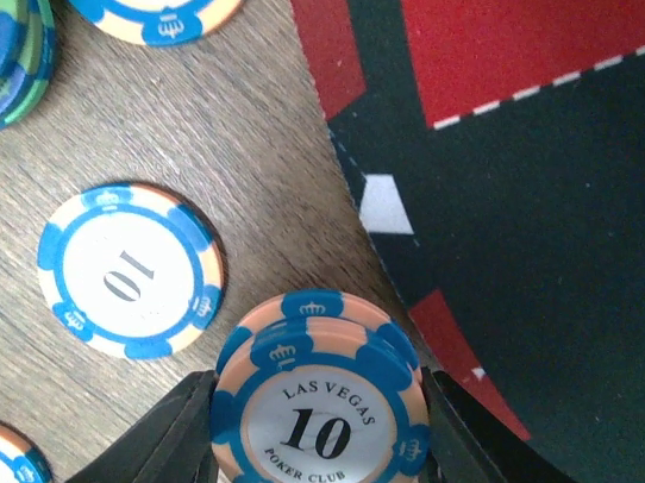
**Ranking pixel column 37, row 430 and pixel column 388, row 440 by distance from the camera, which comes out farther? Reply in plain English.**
That would be pixel column 37, row 430.

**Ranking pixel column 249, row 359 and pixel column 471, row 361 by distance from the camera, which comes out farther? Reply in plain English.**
That would be pixel column 471, row 361.

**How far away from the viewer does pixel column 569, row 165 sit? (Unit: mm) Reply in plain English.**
I'd say 90 mm.

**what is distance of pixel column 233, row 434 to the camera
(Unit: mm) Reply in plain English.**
Close to 85 mm.

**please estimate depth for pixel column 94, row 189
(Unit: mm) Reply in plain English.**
92 mm or so.

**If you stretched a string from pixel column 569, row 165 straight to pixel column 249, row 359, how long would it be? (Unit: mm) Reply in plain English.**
It comes to 70 mm.

